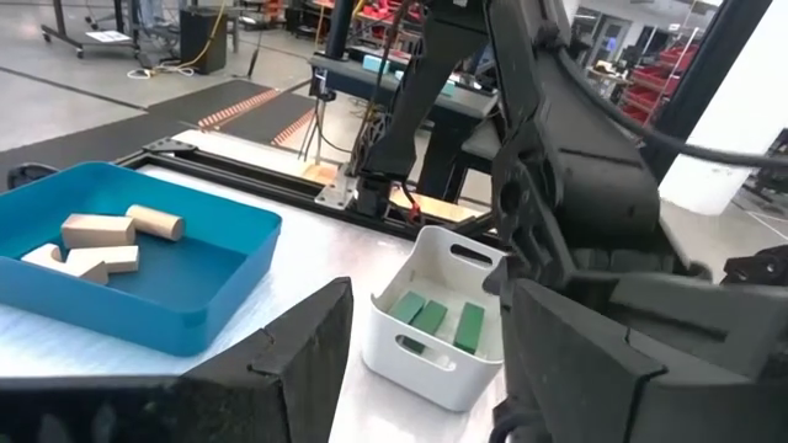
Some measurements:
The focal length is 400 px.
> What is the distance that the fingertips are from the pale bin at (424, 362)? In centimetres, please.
approximately 27.0 cm
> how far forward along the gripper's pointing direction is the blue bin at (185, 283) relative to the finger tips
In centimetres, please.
approximately 29.0 cm
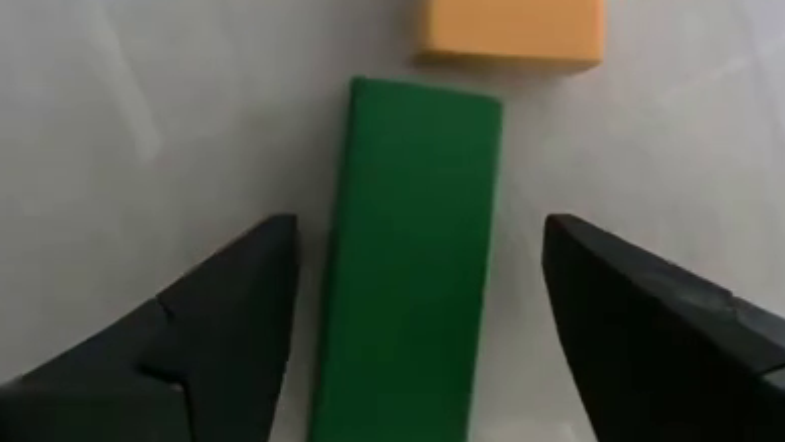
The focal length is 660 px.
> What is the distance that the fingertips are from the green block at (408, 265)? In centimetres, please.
approximately 2.1 cm
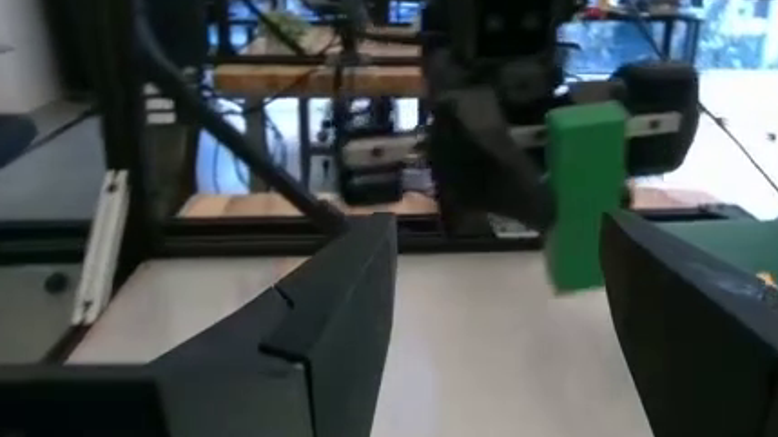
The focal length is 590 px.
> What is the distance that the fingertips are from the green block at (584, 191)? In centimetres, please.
approximately 11.0 cm
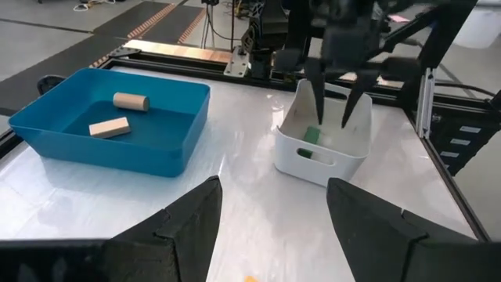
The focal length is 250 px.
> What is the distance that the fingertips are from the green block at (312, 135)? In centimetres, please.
approximately 38.6 cm
